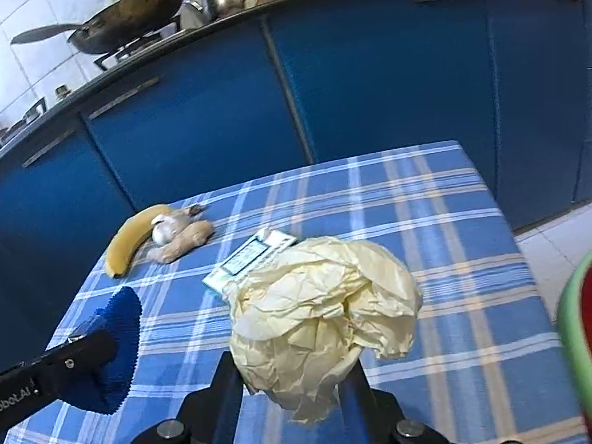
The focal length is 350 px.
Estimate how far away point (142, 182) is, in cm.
65.1
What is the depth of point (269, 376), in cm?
9.7
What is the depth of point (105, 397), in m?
0.173
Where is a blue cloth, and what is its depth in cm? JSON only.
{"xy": [120, 346], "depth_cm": 19.2}
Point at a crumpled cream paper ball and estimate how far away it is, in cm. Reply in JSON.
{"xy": [324, 312], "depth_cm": 9.5}
